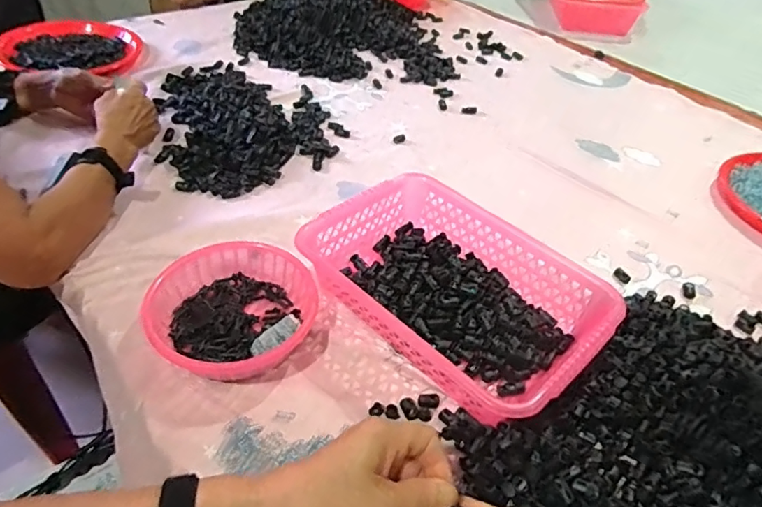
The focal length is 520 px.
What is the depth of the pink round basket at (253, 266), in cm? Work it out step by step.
Opposite edges: (139, 312), (318, 312)
True span ≈ 19.0 cm
Span in pixels = 318 - 139 = 179 px
Distance from the camera = focal length × true span / span in pixels = 520 × 19.0 / 179 = 55.2 cm
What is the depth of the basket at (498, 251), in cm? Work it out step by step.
Opposite edges: (348, 199), (564, 391)
True span ≈ 32.1 cm
Span in pixels = √((564 - 348)² + (391 - 199)²) = 289 px
Distance from the camera = focal length × true span / span in pixels = 520 × 32.1 / 289 = 57.8 cm
